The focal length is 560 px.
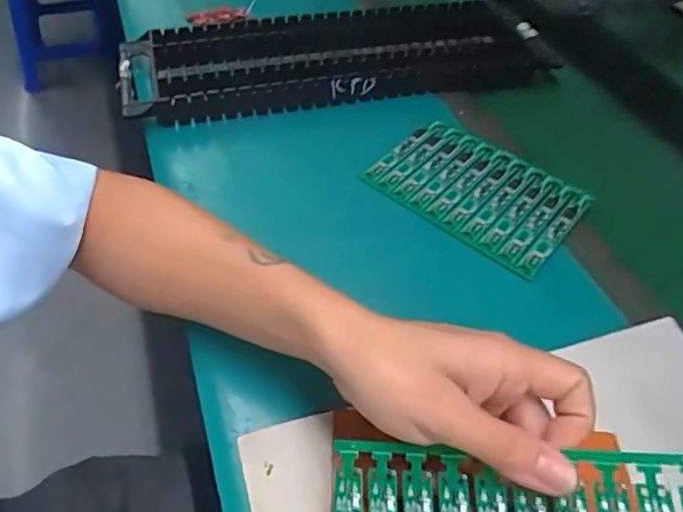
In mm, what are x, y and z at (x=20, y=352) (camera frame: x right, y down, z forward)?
(-571, 171, 978)

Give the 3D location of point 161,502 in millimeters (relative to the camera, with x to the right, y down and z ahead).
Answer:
(-154, 207, 487)

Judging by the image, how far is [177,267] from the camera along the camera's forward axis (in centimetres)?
36.1

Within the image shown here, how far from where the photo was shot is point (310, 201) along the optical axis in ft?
1.710

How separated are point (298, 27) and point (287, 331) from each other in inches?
16.60

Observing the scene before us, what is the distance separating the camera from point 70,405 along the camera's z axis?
0.979 m

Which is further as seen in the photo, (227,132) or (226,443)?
(227,132)

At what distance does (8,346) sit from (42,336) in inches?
2.28

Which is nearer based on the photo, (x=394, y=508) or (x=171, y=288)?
(x=394, y=508)

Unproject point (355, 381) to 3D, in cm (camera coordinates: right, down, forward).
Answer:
(0.6, 6.3, 29.3)

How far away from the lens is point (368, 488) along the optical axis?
0.960 ft

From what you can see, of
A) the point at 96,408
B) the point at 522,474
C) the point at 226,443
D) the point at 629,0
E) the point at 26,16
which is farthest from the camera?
the point at 26,16

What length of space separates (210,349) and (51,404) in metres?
0.749

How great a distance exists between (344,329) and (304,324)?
2.6 centimetres

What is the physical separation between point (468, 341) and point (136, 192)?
9.54 inches

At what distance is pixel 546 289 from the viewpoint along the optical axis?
0.444 m

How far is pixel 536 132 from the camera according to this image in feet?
2.010

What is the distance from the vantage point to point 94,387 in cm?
99.1

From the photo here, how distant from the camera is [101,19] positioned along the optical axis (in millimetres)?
1741

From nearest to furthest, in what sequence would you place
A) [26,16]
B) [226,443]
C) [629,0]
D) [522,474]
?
[522,474] < [226,443] < [629,0] < [26,16]

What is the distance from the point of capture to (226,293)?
345 mm

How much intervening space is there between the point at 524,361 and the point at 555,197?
0.250m

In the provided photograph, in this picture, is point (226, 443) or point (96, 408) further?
point (96, 408)
